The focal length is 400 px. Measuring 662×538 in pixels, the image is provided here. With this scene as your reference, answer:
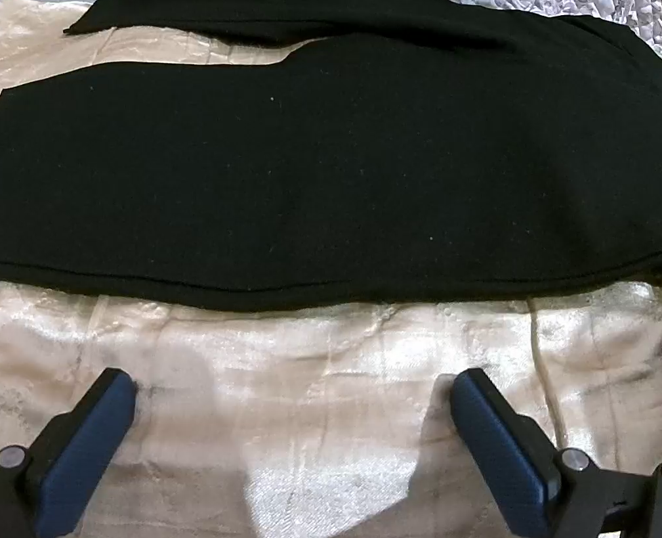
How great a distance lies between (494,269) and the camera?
12.9cm

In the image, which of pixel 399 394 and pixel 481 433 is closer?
pixel 481 433

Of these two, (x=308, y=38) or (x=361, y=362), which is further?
(x=308, y=38)

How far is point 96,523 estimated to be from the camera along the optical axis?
0.257 ft

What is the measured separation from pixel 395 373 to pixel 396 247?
42 mm

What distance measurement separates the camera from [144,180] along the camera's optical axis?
0.15m

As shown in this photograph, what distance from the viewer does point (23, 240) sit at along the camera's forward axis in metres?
0.13

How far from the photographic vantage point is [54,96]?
0.608 feet

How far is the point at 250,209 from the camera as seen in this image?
143 millimetres

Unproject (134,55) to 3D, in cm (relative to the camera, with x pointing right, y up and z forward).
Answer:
(-13.1, 14.6, 22.2)

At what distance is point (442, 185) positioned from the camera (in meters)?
0.15

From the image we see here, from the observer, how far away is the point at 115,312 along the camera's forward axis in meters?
0.12

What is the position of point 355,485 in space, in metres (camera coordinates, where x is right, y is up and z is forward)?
(0.008, -0.057, 0.095)

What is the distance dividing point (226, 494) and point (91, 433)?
3.8 centimetres

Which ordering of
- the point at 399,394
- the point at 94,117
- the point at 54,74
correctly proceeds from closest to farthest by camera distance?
the point at 399,394, the point at 94,117, the point at 54,74

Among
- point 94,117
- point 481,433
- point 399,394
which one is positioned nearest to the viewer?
point 481,433

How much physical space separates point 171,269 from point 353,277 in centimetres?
6.0

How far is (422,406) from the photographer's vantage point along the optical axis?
10.9 cm

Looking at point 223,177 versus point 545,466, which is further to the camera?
point 223,177

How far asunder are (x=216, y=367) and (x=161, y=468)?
0.112 feet

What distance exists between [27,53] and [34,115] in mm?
127

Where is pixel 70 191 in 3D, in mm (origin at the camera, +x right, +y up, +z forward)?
(-110, 33, 144)

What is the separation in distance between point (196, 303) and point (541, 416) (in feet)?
0.37
